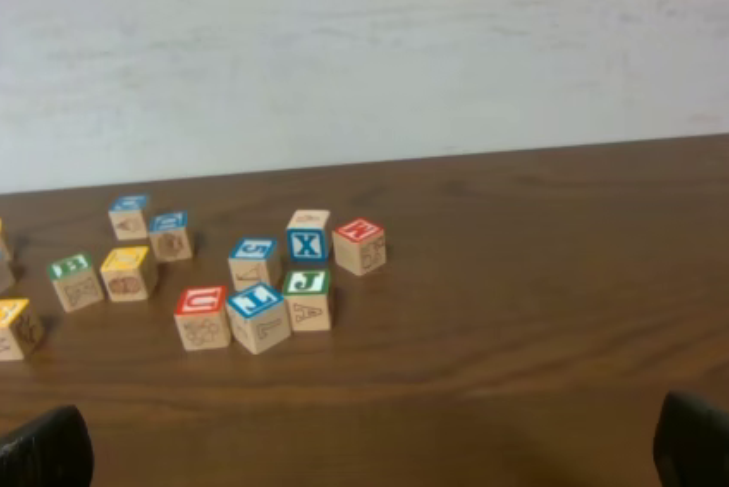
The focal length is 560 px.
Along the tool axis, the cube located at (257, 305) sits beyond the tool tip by 23.7 cm.
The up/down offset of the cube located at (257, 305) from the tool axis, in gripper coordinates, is 11.0 cm down.
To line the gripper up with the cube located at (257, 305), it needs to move 6.8 cm left.
